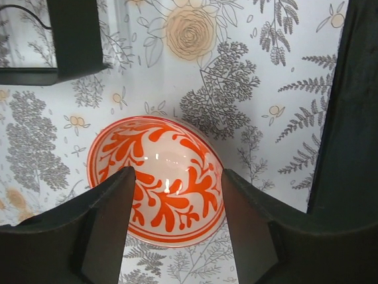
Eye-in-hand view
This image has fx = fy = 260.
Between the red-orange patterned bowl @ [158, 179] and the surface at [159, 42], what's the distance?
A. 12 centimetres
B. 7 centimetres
A

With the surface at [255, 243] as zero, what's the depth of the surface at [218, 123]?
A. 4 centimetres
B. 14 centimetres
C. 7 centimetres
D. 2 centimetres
B

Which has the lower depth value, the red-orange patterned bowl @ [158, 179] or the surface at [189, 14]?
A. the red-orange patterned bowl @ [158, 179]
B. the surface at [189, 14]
B

